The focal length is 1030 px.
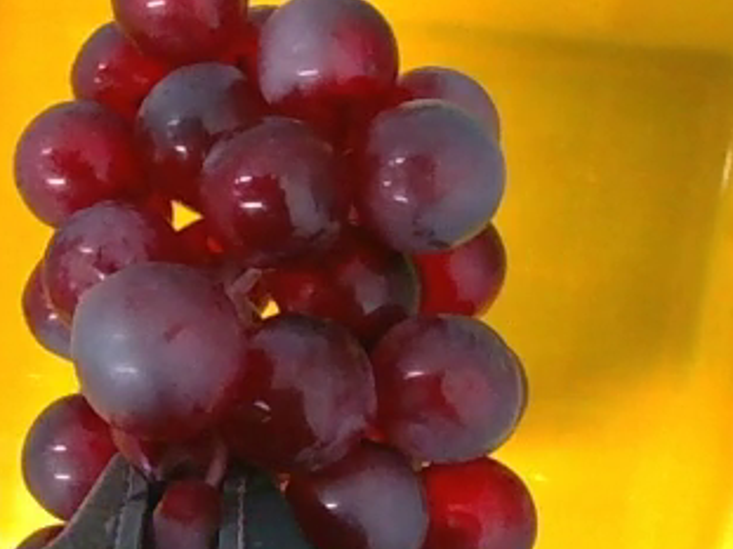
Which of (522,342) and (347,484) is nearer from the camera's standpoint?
(347,484)

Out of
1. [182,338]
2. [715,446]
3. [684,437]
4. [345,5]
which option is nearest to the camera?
[182,338]

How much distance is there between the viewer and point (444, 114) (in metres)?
0.137

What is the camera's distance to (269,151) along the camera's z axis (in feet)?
0.430

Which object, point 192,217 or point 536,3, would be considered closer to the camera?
point 192,217

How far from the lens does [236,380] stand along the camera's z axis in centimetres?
12.1

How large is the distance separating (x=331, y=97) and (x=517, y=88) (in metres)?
0.147

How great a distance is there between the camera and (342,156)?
0.462 feet

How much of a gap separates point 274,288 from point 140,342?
3.3cm

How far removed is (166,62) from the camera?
6.00 inches

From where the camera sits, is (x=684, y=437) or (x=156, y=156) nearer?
(x=156, y=156)

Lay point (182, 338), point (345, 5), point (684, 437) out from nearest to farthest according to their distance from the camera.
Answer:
point (182, 338)
point (345, 5)
point (684, 437)

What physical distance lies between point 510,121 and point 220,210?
0.161m

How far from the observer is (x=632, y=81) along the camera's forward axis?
0.275 metres

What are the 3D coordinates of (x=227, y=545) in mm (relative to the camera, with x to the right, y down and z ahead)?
(-14, 28, 102)

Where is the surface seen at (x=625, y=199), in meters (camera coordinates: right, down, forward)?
(0.066, -0.019, 0.276)

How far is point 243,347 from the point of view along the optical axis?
0.401 ft

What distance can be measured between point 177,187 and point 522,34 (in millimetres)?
150

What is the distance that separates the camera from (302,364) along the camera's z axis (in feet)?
0.412

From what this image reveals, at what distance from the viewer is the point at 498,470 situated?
145 millimetres

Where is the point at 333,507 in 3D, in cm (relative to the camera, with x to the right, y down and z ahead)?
(-0.4, 3.0, 12.9)

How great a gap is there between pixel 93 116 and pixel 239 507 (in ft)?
0.214

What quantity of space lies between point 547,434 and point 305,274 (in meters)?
0.152
